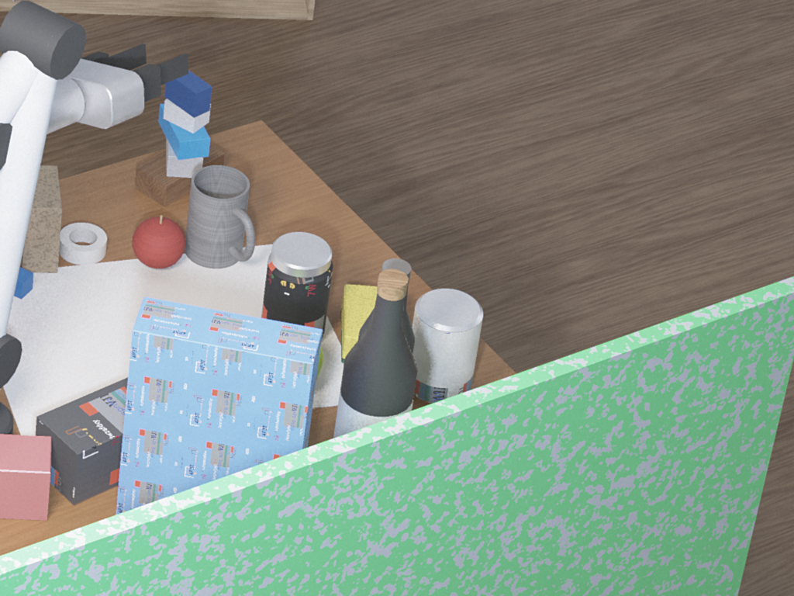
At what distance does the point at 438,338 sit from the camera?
12.642 feet

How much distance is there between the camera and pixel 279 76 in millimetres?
5430

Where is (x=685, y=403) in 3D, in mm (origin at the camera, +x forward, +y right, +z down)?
(3489, 282, 103)

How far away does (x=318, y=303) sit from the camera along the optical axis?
3.922 meters

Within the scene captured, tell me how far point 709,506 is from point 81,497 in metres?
0.652

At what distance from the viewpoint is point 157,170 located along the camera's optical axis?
414.1 centimetres

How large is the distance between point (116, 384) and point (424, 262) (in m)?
1.390

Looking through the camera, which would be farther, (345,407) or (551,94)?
(551,94)

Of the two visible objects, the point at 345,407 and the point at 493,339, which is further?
the point at 493,339

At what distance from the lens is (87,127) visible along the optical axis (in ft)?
17.290

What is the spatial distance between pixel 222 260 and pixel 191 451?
0.497 meters

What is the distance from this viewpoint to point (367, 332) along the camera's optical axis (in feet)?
11.901

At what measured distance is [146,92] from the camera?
12.150 ft

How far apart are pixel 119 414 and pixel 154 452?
137 mm

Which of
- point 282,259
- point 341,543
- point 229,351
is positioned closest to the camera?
point 341,543

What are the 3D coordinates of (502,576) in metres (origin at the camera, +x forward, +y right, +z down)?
(3.480, 0.102, 0.272)

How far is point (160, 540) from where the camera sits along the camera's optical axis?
123.72 inches
